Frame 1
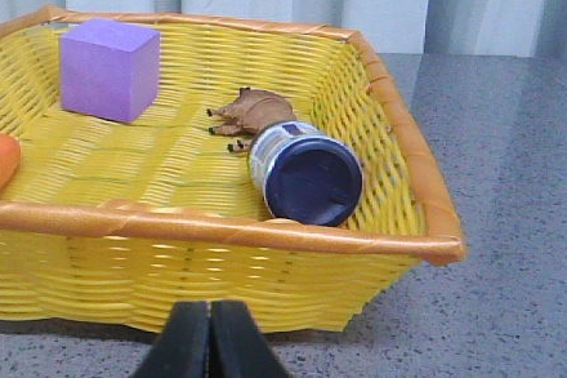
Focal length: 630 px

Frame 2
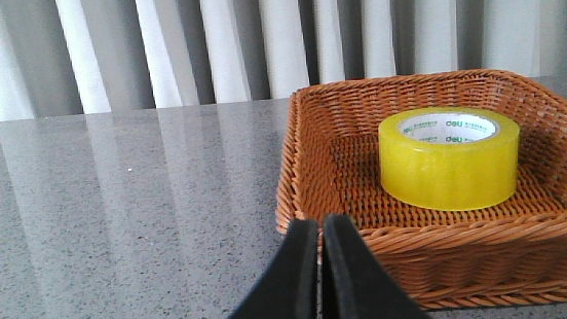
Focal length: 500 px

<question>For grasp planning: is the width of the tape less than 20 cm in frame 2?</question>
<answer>Yes.</answer>
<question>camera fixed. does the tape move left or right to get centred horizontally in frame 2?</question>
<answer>left</answer>
